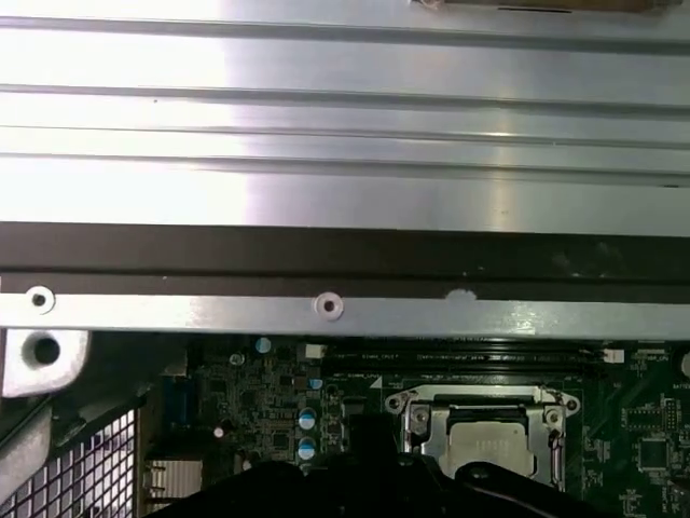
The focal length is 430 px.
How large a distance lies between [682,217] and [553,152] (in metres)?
0.09

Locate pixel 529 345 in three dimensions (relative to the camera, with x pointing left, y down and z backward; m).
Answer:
(-0.097, 0.043, -0.222)

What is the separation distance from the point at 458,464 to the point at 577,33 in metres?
0.25

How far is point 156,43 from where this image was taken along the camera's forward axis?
24.6 cm

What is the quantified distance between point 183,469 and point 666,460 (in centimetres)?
24.5

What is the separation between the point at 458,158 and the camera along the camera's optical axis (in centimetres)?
25.2

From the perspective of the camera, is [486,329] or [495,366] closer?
[486,329]

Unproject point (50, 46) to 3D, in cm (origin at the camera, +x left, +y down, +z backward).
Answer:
(17.0, -12.5, -24.5)

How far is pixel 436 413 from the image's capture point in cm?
21.6

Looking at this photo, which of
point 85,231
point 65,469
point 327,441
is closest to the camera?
point 85,231

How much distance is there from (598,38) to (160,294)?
0.957ft

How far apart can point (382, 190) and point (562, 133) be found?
0.11m

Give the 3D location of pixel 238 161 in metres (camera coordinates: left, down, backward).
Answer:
(0.060, -0.059, -0.248)

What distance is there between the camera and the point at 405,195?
251mm

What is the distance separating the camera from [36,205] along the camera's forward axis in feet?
0.80

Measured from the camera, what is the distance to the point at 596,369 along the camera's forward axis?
217 mm

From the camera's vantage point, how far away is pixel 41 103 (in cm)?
24.4

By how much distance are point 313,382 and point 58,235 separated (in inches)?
6.21

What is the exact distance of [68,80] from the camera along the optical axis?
0.24m

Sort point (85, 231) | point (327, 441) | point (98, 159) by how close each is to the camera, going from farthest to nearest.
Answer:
point (98, 159)
point (327, 441)
point (85, 231)

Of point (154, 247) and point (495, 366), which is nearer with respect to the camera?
point (154, 247)

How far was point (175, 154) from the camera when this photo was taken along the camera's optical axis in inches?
9.68

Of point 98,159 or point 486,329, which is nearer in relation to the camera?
point 486,329
